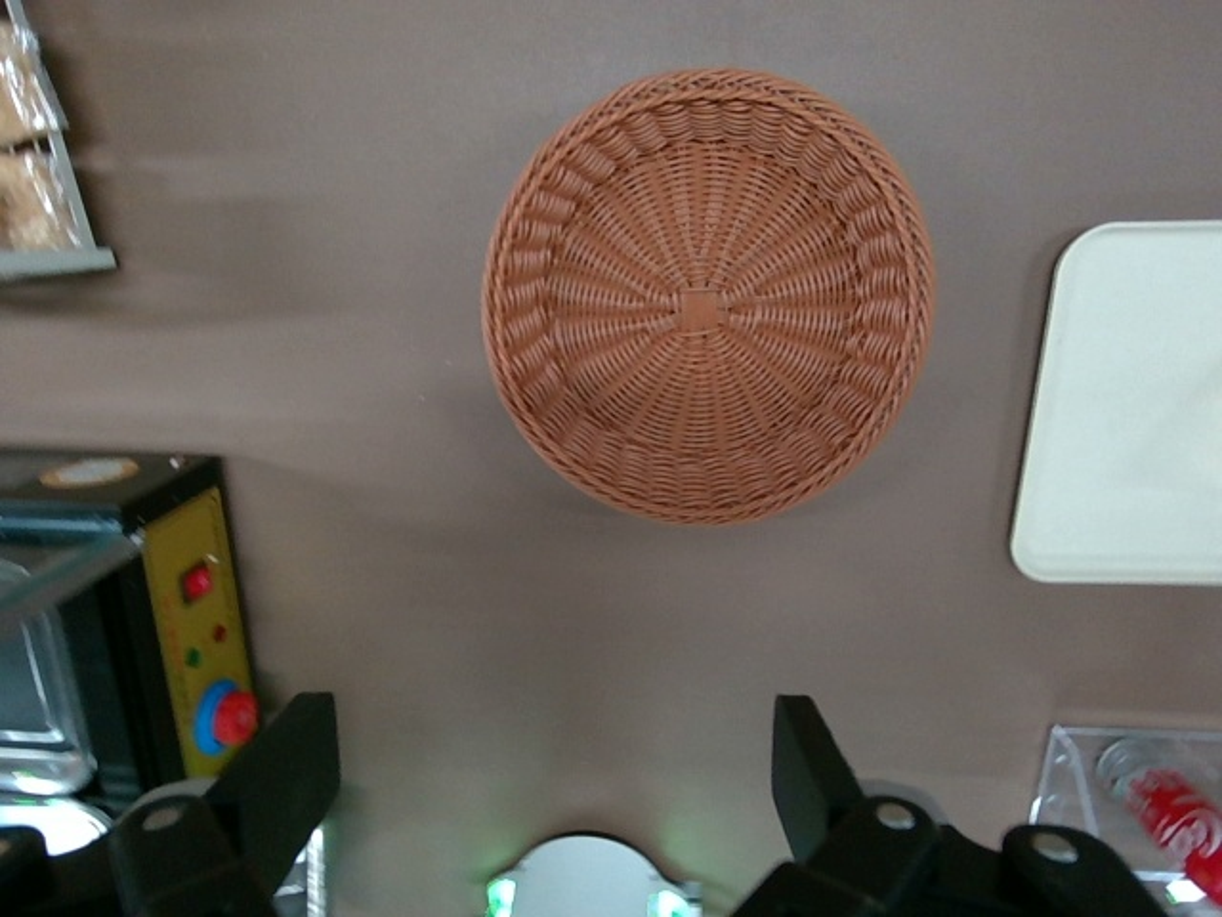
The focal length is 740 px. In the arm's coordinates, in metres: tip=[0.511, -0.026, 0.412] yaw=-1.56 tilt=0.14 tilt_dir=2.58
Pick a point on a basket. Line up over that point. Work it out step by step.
Basket: at (711, 276)
Going straight down, the gripper lands at: (638, 385)
Gap right in the image ≈ 0.052 m
Gap up in the image ≈ 0.078 m
Image right, in the arm's axes = (cos(yaw), sin(yaw)) = (cos(-1.56), sin(-1.56)) = (0.011, -1.000)
Image up, in the arm's axes = (-sin(yaw), cos(yaw)) = (1.000, 0.011)
Move = gap right × image right + gap up × image up = 0.052 × (0.011, -1.000) + 0.078 × (1.000, 0.011) = (0.079, -0.051) m
Target = tip + move = (0.511, -0.026) + (0.079, -0.051) = (0.590, -0.077) m
Length of the move = √(0.079² + (-0.051)²) = 0.094 m
Lined up before moving (within 0.02 m)? 0.094 ≥ 0.02, so no
